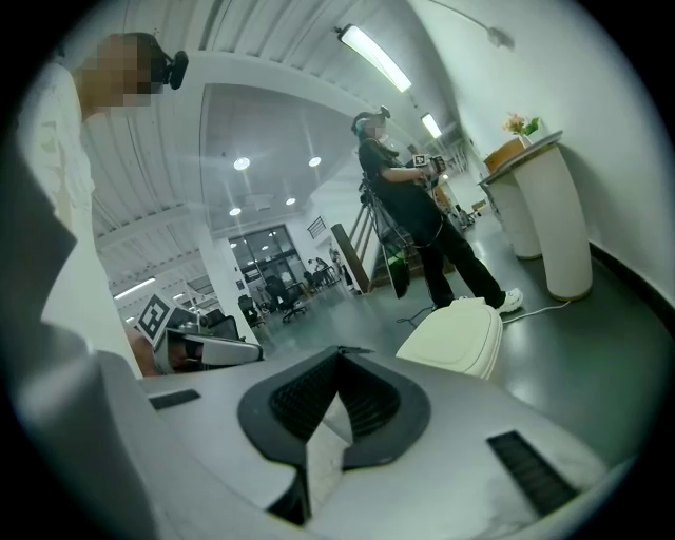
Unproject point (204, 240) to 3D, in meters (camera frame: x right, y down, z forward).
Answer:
(-2.302, -0.482, 2.255)

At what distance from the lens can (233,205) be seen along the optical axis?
209.53 inches

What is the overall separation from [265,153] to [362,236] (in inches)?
167.05

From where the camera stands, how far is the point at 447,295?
977 millimetres

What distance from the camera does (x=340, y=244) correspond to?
2798 mm

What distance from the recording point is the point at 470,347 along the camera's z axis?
9.69 inches

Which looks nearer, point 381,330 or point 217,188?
point 381,330

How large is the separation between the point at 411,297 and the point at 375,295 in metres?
0.81

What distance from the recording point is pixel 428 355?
0.979 feet

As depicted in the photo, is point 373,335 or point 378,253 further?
point 378,253

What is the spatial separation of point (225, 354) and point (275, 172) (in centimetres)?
644.5

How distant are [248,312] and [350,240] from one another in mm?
4093

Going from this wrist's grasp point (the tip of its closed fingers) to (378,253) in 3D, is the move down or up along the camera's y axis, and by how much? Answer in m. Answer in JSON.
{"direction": "up", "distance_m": 0.371}

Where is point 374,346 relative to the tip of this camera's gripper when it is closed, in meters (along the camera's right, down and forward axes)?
(0.303, 0.563, 1.067)

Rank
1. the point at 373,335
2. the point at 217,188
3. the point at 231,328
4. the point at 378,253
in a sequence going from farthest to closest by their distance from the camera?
the point at 217,188
the point at 378,253
the point at 231,328
the point at 373,335

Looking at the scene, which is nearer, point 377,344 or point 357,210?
point 377,344

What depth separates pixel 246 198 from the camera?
5.39m

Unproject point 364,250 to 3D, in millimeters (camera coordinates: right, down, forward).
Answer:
(520, -358, 3049)

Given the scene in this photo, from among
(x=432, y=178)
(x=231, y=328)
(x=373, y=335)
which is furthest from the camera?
(x=231, y=328)

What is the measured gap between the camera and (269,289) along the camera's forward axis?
364.4 centimetres

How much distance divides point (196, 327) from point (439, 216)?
1048 millimetres

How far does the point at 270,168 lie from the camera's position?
15.674 ft

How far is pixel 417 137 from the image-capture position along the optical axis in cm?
292.7

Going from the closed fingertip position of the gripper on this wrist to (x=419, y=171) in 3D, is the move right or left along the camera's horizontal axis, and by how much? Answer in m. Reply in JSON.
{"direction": "right", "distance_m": 0.459}

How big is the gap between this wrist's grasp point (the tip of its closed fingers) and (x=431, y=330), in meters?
0.40

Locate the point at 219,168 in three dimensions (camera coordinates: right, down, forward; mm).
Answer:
(-3596, -3081, 3726)

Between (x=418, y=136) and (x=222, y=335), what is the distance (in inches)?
211.35
